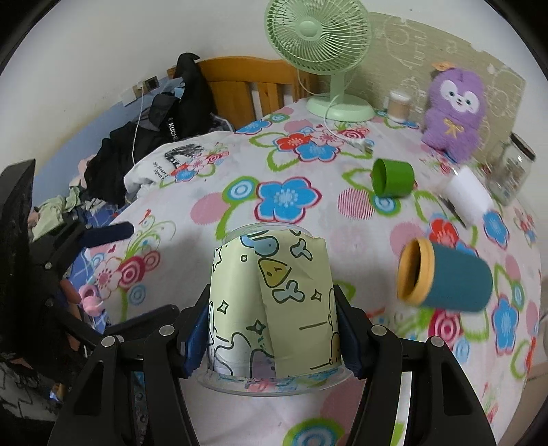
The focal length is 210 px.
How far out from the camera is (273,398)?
144 millimetres

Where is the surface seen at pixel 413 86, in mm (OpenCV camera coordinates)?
(341, -359, 329)

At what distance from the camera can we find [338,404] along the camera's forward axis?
0.133m

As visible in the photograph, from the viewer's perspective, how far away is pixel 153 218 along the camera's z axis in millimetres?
286

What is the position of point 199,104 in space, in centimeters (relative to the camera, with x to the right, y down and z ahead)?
(-31.7, -56.7, 75.1)

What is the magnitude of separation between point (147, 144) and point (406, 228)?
0.943 meters

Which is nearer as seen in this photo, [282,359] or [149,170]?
[282,359]

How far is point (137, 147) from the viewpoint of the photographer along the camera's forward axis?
75.2 centimetres

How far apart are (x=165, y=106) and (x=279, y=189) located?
783 millimetres

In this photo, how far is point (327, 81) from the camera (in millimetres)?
487

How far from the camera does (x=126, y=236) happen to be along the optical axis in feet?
0.567

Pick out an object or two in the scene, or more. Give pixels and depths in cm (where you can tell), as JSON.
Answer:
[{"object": "green cup", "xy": [392, 178], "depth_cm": 22.5}, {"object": "white cup", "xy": [469, 194]}]

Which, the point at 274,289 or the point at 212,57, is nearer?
the point at 274,289

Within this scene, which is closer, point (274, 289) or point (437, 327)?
point (274, 289)

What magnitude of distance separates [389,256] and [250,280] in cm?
18.9

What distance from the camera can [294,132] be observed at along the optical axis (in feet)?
1.245

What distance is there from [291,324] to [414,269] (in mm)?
186

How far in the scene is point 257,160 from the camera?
33.5cm
